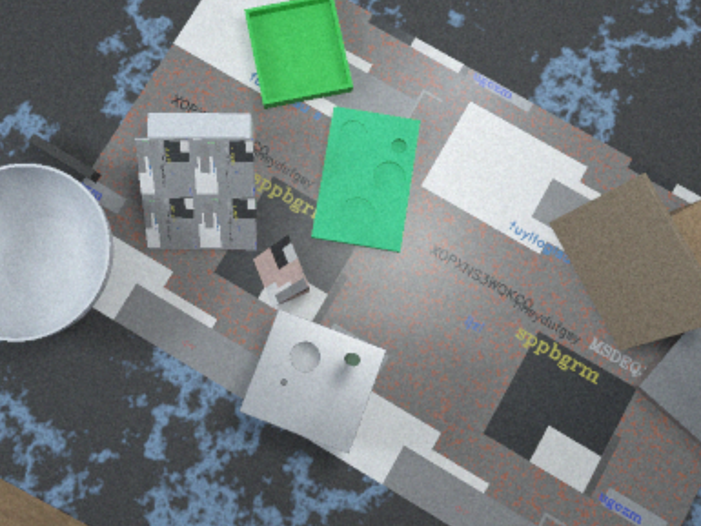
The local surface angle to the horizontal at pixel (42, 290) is 0°.
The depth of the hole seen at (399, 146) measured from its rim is 0.8 cm.
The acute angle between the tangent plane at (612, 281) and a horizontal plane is 62°.
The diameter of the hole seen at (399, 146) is 1.6 cm.
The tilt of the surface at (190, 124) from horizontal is 0°.
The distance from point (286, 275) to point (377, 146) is 17.2 cm.
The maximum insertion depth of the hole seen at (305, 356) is 2.0 cm.
